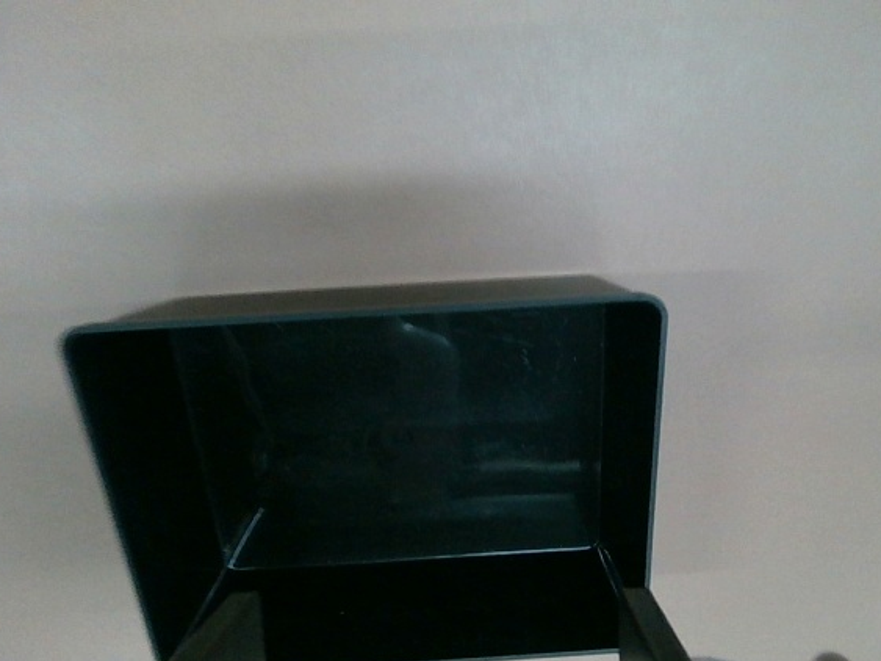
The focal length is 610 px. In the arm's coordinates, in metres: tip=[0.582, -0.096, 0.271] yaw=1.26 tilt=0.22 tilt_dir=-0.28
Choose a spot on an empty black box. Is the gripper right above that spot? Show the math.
Empty black box: pixel (634, 439)
Where the gripper would land: (458, 336)
Offset right in the image ≈ 0.108 m
Offset up in the image ≈ -0.048 m
Image right, in the arm's axes = (cos(yaw), sin(yaw)) = (cos(1.26), sin(1.26)) = (0.306, 0.952)
Image up, in the arm's axes = (-sin(yaw), cos(yaw)) = (-0.952, 0.306)
Move = offset right × image right + offset up × image up = 0.108 × (0.306, 0.952) + (-0.048) × (-0.952, 0.306) = (0.079, 0.088) m
Goal = tip + move = (0.582, -0.096) + (0.079, 0.088) = (0.661, -0.008) m
Length of the move = √(0.079² + 0.088²) = 0.118 m
Lined up (within 0.02 m)? 0.118 ≥ 0.02, so no
